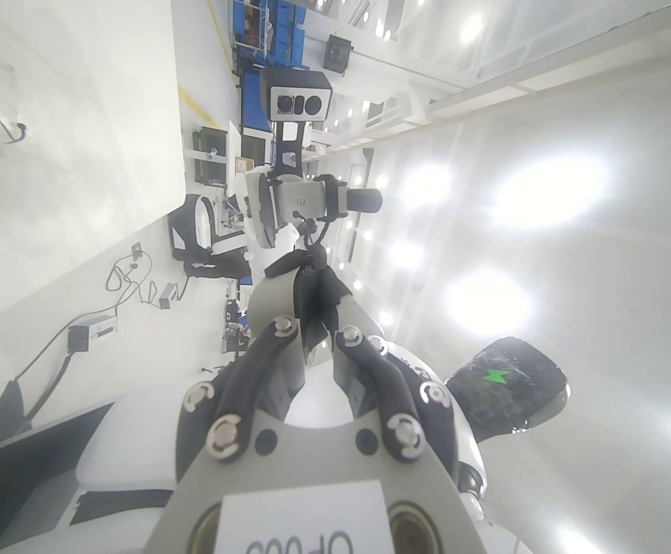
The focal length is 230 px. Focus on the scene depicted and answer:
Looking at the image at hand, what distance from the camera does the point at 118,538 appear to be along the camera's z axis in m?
0.288

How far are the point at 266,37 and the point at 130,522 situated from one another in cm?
669.6

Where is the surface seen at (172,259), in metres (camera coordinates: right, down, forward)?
(-1.539, -0.158, 2.400)

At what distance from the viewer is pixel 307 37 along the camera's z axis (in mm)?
4824

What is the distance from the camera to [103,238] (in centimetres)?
36.7

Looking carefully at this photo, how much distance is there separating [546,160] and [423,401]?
4.971 m

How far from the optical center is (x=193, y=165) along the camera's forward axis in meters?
2.816

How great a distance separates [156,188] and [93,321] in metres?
1.191

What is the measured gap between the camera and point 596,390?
114.93 inches

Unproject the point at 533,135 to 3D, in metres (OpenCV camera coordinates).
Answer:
(3.212, -2.136, 3.567)

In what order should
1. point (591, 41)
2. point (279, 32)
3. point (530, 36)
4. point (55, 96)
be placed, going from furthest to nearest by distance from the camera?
point (279, 32)
point (530, 36)
point (591, 41)
point (55, 96)

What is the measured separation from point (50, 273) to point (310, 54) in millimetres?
6691

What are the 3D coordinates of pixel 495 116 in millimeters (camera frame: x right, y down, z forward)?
(2971, -2731, 4033)

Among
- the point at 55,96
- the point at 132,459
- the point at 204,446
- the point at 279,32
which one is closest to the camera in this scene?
the point at 204,446

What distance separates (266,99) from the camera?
0.726 feet

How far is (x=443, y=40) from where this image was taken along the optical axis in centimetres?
455.3

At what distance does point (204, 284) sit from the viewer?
11.478ft

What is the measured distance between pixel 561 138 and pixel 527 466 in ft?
15.827

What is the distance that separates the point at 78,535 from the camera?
0.940 ft

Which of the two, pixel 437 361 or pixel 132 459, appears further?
pixel 437 361

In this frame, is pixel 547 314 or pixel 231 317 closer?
pixel 547 314

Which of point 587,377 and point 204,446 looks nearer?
point 204,446

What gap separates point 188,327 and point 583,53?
6.068 metres
